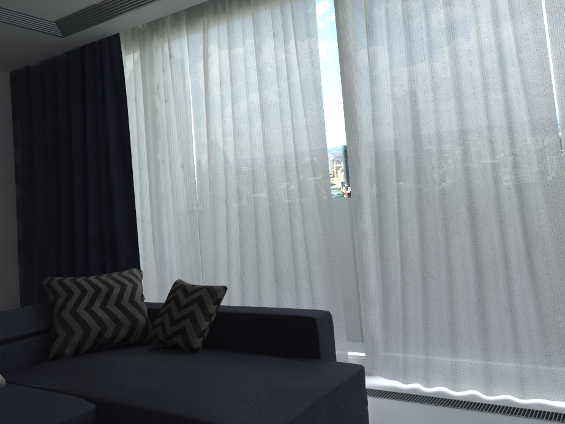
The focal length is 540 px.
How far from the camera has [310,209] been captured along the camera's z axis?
3.48 metres

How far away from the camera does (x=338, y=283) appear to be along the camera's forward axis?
3.39 meters

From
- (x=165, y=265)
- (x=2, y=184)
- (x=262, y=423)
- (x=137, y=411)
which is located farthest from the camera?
(x=2, y=184)

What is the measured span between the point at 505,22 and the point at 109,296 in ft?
8.74

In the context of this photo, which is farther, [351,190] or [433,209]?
[351,190]

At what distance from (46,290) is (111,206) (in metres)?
1.34

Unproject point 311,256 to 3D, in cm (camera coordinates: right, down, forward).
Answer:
(18, 28, 346)

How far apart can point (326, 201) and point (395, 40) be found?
3.46ft

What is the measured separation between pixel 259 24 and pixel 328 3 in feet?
1.58

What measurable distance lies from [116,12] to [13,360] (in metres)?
2.39

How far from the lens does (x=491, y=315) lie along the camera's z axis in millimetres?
2865

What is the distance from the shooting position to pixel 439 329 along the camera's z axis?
3040 mm

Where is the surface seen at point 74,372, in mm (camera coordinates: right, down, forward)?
(-1031, 789, 2732)

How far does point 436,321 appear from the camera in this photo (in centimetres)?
304

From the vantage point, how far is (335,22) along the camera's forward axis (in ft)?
11.3

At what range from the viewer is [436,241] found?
3.02 m

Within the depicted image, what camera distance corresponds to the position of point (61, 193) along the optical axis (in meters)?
4.65

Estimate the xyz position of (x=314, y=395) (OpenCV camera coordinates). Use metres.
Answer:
(0.13, 0.72, 2.22)

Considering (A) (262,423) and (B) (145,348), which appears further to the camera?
(B) (145,348)

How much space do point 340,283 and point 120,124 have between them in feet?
7.25

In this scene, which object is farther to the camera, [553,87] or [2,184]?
[2,184]

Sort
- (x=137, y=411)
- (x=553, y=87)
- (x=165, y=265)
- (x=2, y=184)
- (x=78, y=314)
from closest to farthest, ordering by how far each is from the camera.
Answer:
(x=137, y=411), (x=553, y=87), (x=78, y=314), (x=165, y=265), (x=2, y=184)

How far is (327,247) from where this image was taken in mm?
3421
